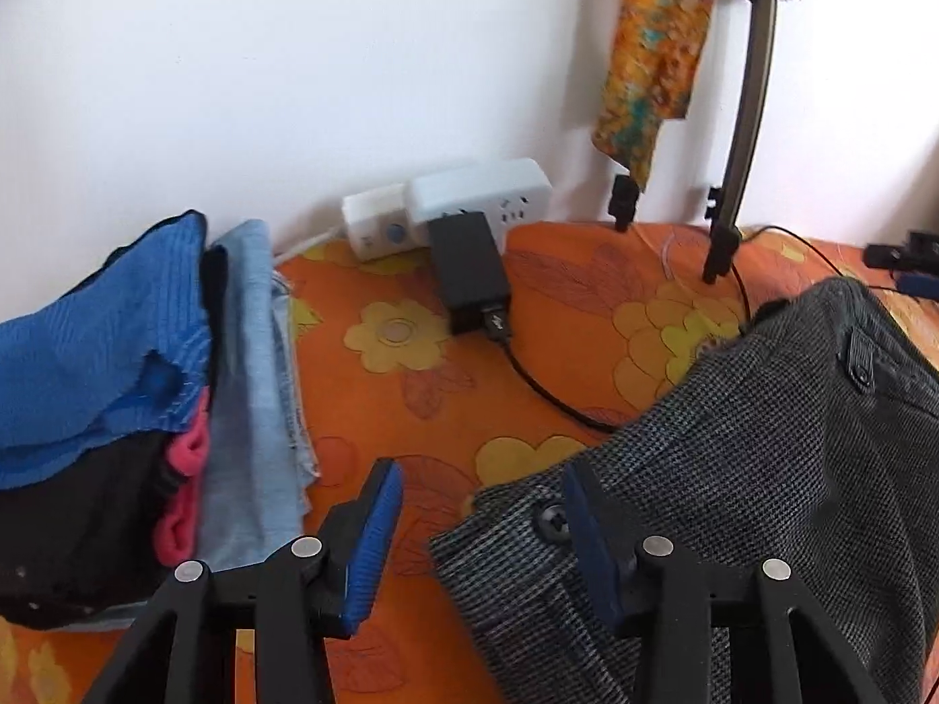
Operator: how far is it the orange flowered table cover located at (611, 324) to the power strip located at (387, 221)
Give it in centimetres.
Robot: approx. 16.6cm
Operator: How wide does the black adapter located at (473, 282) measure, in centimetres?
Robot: approx. 3.7cm
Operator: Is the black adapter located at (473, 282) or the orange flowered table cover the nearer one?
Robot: the black adapter
